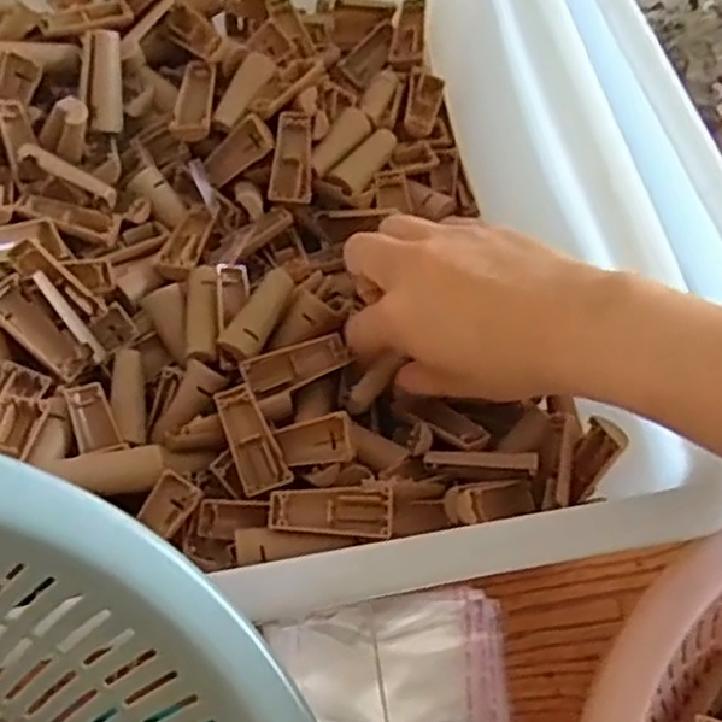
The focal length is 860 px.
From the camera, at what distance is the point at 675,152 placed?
1.340ft

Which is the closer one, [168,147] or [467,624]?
[467,624]

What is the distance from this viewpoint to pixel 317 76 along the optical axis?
49.4cm

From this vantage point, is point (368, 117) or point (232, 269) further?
point (368, 117)

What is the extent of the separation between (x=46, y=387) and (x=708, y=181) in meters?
0.312

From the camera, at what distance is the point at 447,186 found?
50.4cm

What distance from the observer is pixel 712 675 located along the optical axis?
14.55 inches

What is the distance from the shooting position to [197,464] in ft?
1.248

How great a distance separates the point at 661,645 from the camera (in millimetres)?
299

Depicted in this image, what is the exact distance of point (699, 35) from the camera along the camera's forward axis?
56.1 cm

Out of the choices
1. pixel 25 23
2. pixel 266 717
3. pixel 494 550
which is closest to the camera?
pixel 266 717

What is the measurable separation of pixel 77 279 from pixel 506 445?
21.4 centimetres

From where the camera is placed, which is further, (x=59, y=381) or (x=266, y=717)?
(x=59, y=381)

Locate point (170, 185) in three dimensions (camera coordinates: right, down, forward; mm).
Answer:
(-104, -94, 475)

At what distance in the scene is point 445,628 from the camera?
15.78 inches

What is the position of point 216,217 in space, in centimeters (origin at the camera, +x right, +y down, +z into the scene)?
(-7.6, -7.3, 45.5)

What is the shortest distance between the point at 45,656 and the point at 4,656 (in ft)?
0.043

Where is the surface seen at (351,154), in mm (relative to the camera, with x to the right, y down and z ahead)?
(-6, -111, 483)

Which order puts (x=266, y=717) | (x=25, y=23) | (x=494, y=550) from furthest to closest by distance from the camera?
(x=25, y=23) → (x=494, y=550) → (x=266, y=717)

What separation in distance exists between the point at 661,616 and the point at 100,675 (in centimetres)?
19.5

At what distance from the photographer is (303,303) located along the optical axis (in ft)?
1.395

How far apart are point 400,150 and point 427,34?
10.1 centimetres

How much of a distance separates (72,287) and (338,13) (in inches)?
10.09
